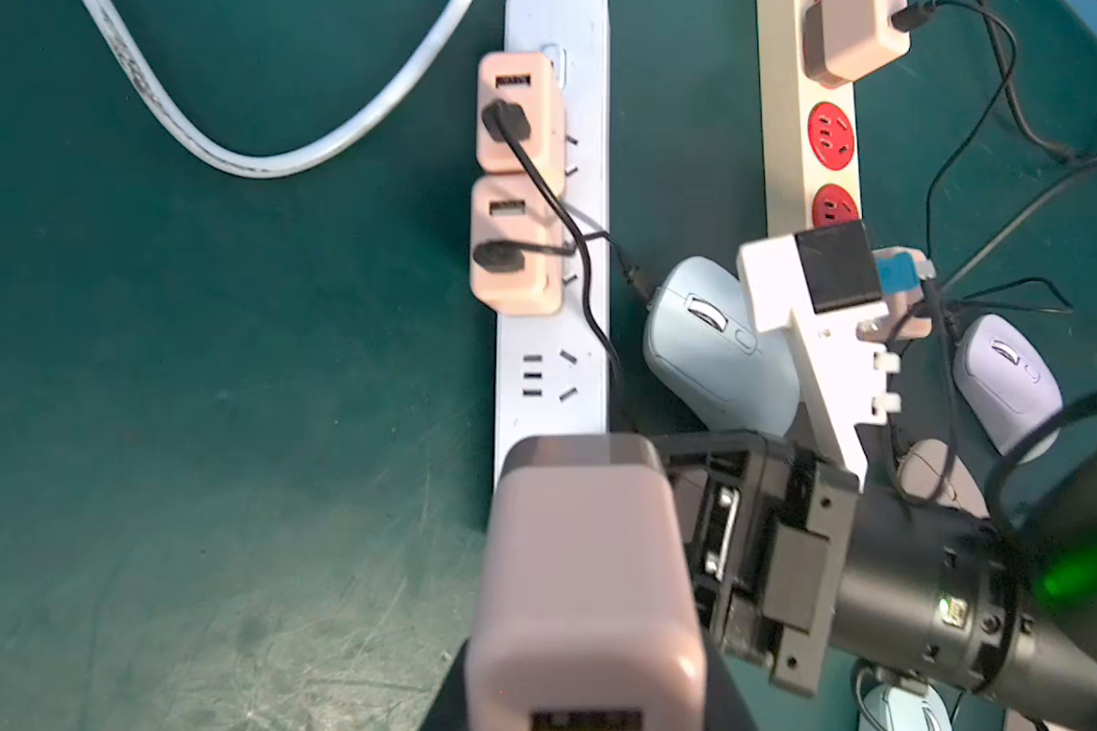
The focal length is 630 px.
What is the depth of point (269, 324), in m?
0.227
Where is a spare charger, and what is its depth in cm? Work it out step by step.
Pixel: (586, 592)
Edge pixels: (475, 617), (697, 617)
Apparent span = 697 - 475 = 222 px
True span ~ 2.5 cm
Distance from the camera = focal length * true span / apparent span = 630 * 2.5 / 222 = 7.1 cm
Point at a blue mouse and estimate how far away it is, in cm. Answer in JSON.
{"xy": [710, 347], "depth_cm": 28.4}
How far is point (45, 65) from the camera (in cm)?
20.4
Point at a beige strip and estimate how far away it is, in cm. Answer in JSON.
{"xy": [784, 135], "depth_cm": 34.5}
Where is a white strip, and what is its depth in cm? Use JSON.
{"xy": [550, 377], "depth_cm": 24.6}
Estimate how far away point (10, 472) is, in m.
0.189
